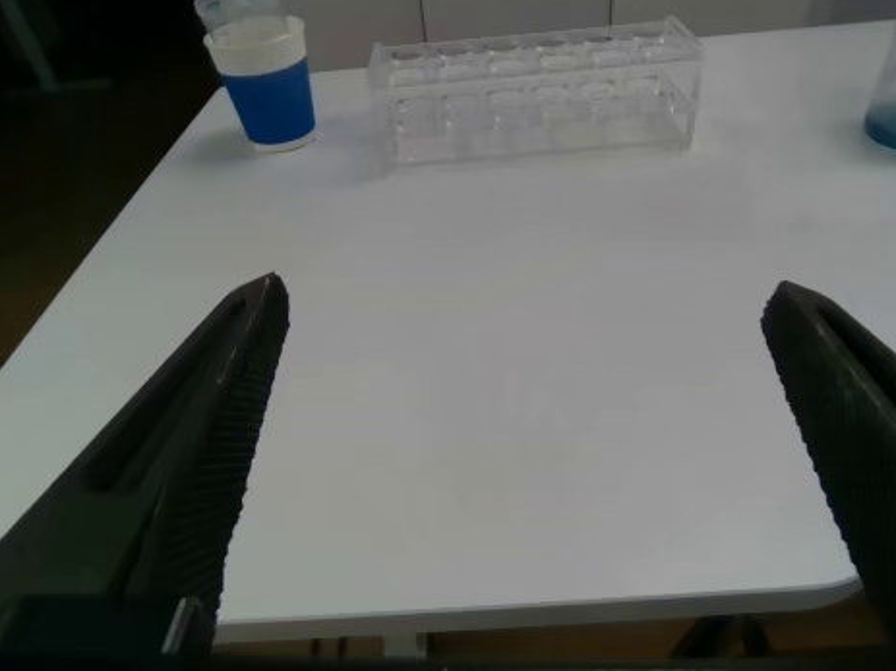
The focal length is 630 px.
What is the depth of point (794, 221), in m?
0.392
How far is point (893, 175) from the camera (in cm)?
42.2
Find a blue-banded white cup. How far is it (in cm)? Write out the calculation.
Location: (256, 58)
Edge pixels: (252, 20), (268, 149)
Size in pixels = sqrt((268 - 252)^2 + (149 - 20)^2) = 130 px
True size ≈ 9.9 cm
Distance from the camera = focal length * true size / size in pixels = 630 * 9.9 / 130 = 48.0 cm
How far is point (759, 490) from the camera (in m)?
0.252
